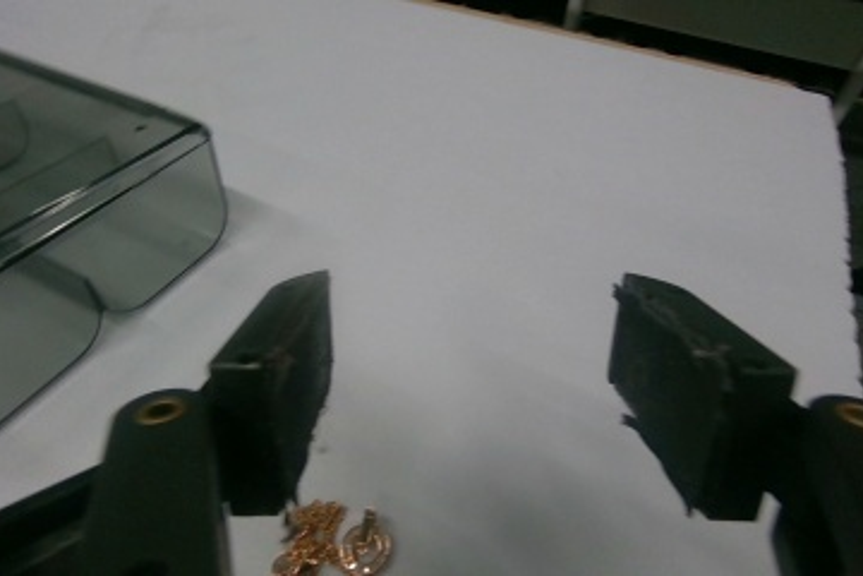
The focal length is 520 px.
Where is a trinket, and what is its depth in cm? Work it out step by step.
Position in the image: (334, 546)
Edge pixels: (286, 538), (389, 538)
Apparent size = 389 − 286 = 103 px
Physical size ≈ 2.7 cm
Depth = focal length × physical size ÷ apparent size = 520 × 2.7 ÷ 103 = 13.6 cm
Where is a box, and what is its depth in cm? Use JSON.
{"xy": [32, 217], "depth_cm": 14.7}
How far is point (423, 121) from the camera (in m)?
0.291
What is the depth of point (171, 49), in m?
0.341
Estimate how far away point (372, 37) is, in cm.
37.1
